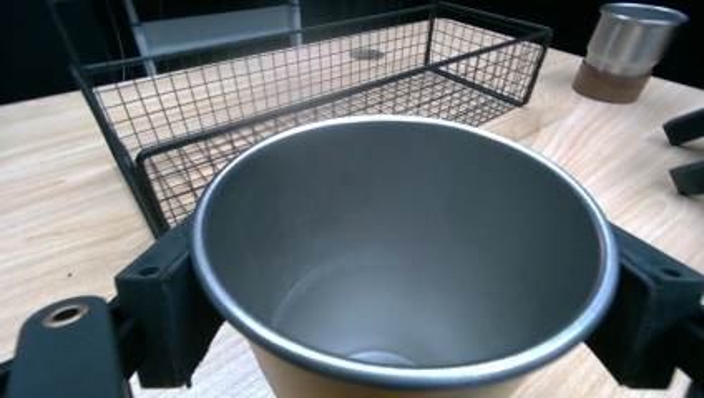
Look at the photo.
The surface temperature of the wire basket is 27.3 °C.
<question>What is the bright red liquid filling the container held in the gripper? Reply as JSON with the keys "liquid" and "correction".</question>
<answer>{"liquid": null, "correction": "There is no red liquid; the container held in the gripper is empty."}</answer>
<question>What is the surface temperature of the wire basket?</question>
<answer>The wire basket's surface temperature is 27.3 °C.</answer>
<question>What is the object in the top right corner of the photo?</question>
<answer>A silver metal cup with a brown base</answer>
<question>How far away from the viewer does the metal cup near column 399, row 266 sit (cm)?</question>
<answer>Estimated at 12.6cm.</answer>
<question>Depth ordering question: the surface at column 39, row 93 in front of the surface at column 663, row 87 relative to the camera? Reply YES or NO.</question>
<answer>NO.</answer>
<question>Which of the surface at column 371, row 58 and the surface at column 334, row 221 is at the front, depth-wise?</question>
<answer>Should be the surface at column 334, row 221.</answer>
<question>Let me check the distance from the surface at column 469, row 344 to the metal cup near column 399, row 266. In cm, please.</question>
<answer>roughly 3.3cm</answer>
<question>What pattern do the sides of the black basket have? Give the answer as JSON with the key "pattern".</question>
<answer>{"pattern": "wire grid"}</answer>
